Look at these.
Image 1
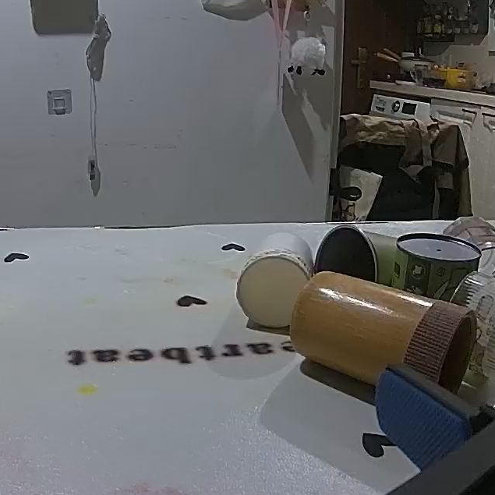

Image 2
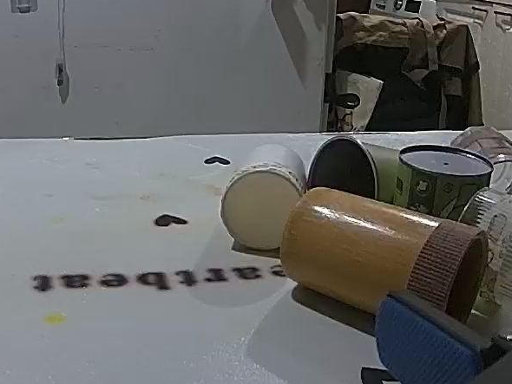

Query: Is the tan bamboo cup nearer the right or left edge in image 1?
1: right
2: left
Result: 1: right
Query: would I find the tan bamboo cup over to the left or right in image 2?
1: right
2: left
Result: 1: right
